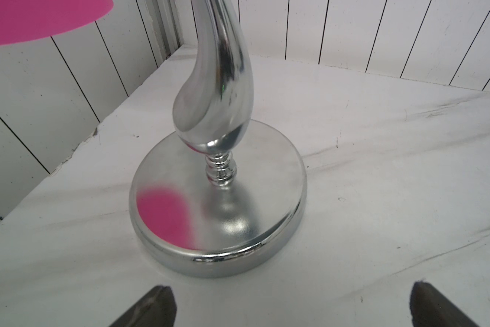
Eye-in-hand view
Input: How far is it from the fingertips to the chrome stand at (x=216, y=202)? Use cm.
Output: 11.0 cm
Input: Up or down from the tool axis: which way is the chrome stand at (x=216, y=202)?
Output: down
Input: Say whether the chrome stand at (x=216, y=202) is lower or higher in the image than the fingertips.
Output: higher
